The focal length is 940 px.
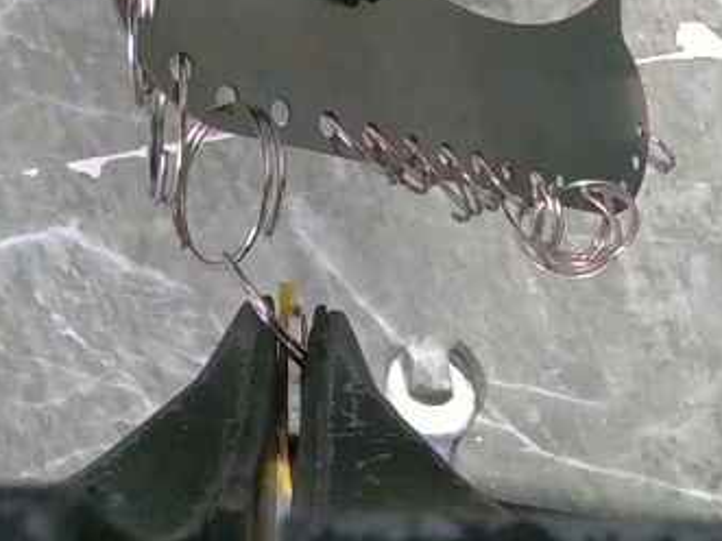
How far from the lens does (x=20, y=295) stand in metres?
0.51

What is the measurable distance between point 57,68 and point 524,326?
0.847ft

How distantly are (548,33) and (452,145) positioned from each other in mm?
37

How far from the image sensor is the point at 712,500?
15.97 inches

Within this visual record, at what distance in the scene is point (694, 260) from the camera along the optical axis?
1.242 ft

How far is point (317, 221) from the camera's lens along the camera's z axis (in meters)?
0.43

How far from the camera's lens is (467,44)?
17.1 cm

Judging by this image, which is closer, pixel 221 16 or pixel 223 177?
pixel 221 16

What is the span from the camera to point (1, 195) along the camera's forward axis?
1.624 ft

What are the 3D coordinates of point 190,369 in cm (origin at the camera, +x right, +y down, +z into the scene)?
(-8.7, 5.0, 48.4)

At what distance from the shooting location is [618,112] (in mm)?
202

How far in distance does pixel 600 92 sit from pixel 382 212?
0.23 meters

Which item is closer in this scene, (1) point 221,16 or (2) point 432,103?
(1) point 221,16

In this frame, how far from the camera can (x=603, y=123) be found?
19.8cm

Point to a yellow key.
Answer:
(286, 321)

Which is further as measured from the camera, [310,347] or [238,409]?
[310,347]

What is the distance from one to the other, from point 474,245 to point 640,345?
8.0 cm

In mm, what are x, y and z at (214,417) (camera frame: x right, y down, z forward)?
(-15, 15, 98)
